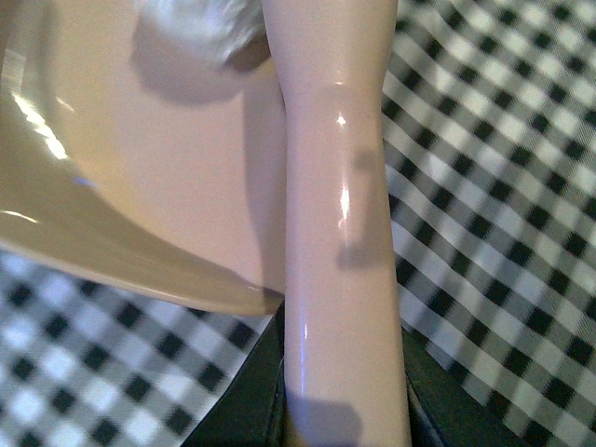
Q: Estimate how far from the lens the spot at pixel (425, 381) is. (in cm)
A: About 7.1 centimetres
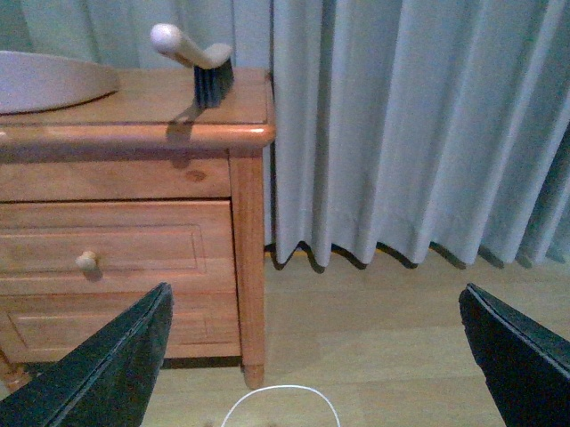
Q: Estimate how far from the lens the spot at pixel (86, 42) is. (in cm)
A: About 68.9 centimetres
